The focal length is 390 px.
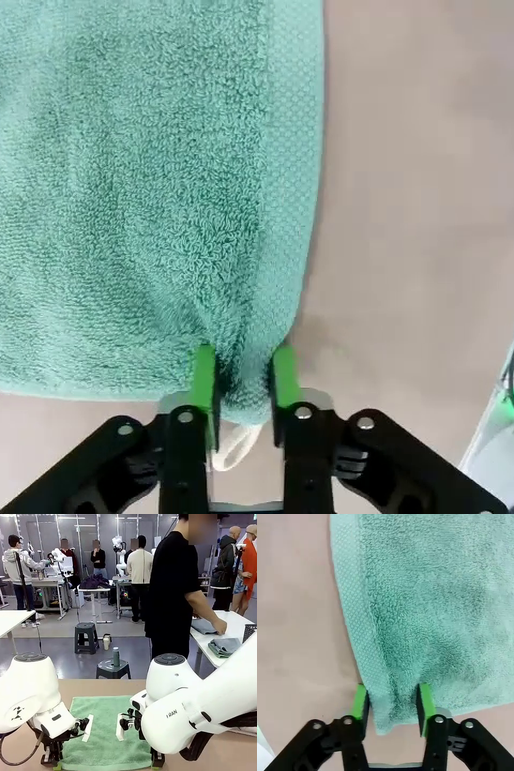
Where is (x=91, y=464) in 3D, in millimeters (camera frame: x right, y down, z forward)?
(-42, 53, 83)

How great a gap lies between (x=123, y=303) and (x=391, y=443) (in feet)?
0.340

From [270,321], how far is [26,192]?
0.336 ft

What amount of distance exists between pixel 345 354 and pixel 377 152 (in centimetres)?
8.2

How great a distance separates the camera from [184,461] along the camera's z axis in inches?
3.36

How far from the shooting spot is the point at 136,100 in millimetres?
117

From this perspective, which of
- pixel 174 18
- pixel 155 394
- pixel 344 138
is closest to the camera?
pixel 174 18

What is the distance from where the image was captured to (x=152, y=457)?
9.4 centimetres

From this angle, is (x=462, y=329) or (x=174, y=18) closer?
(x=174, y=18)

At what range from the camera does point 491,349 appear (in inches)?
6.28

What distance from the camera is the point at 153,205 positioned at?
129 millimetres

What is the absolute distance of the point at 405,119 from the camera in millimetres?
125

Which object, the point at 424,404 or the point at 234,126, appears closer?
the point at 234,126

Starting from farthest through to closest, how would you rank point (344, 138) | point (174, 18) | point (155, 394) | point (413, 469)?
point (155, 394) → point (344, 138) → point (174, 18) → point (413, 469)

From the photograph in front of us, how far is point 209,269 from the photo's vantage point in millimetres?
134

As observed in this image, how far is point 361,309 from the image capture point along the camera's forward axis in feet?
0.489

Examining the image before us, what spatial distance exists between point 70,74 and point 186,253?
0.075 metres

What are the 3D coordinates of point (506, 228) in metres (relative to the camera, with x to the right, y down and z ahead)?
(0.105, -0.012, 0.140)

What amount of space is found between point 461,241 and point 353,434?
89mm

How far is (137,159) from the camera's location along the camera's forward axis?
124 mm

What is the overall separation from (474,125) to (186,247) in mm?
117

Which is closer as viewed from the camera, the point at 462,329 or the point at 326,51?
the point at 326,51

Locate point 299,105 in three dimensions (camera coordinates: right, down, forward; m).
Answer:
(0.014, -0.049, 0.120)
